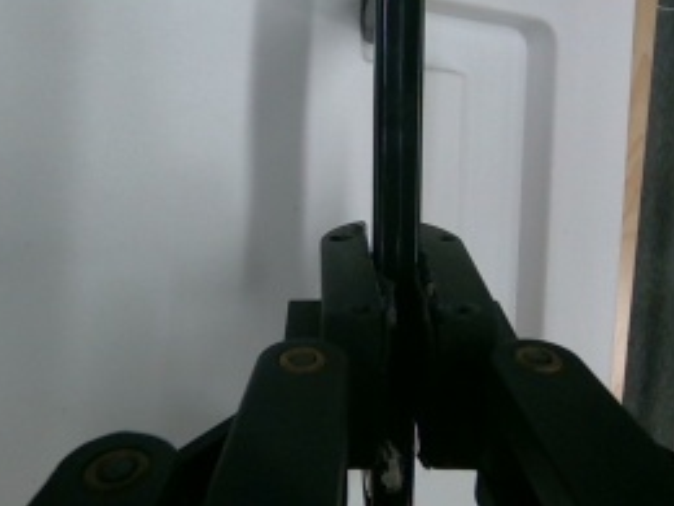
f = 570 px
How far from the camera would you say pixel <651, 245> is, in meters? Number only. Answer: 1.249
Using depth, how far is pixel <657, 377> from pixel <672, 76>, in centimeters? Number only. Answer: 68.1
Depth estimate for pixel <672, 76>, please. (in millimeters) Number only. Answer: 1219
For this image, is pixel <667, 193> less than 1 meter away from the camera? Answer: No.
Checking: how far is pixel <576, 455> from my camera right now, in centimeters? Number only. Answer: 5.6
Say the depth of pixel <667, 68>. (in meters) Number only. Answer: 1.209
